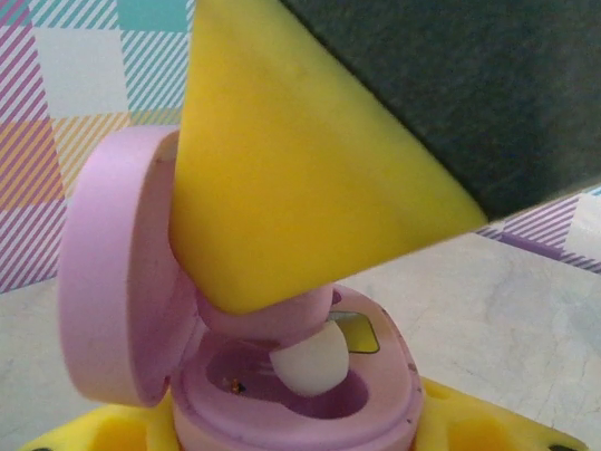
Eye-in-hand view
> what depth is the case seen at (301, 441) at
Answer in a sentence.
It's roughly 51 mm from the lens.
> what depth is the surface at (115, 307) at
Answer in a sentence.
It's roughly 46 mm from the lens.
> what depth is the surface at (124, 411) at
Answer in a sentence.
It's roughly 66 mm from the lens.
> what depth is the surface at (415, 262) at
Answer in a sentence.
It's roughly 554 mm from the lens.
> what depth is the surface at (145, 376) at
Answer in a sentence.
It's roughly 54 mm from the lens.
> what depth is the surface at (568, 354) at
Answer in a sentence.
It's roughly 397 mm from the lens.
